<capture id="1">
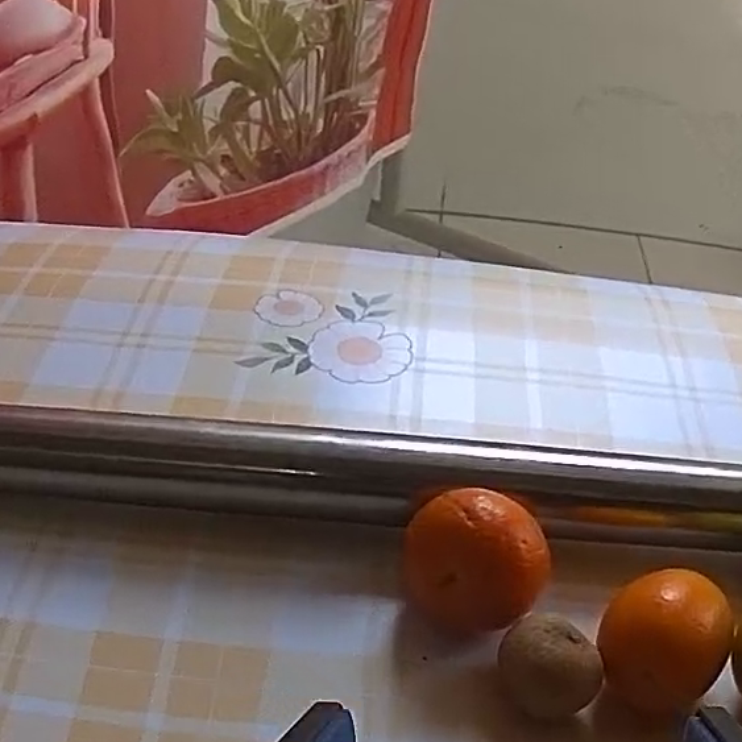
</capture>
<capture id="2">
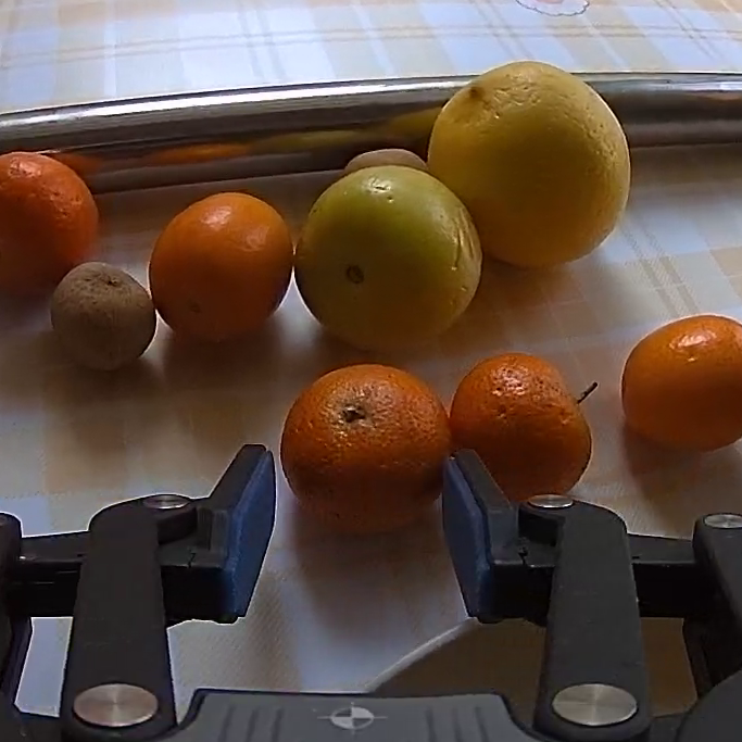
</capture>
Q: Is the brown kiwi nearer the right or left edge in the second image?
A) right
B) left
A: B)
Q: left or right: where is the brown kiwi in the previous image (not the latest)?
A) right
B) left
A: A)
